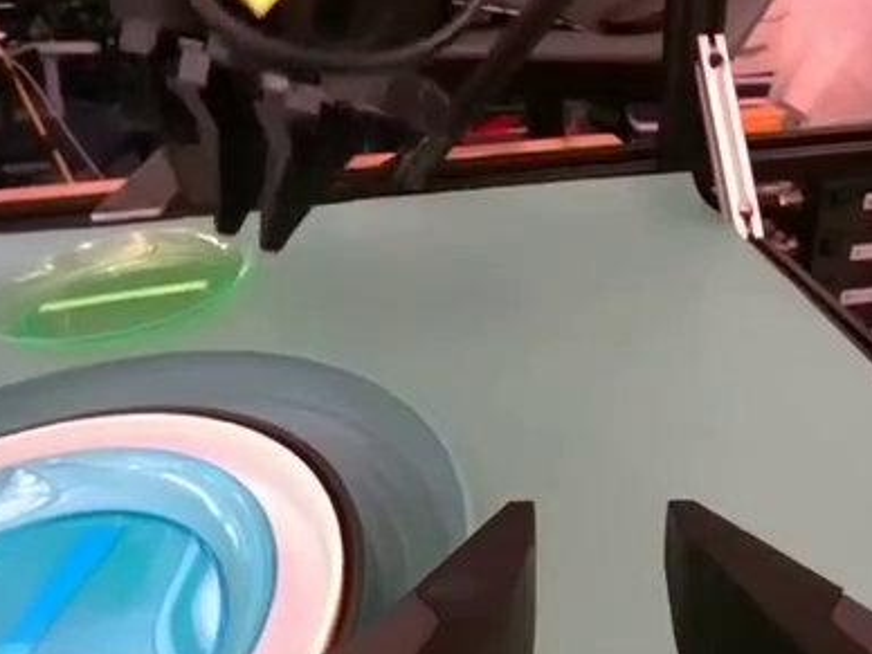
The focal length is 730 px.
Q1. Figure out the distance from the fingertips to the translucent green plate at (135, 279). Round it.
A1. 44 cm.

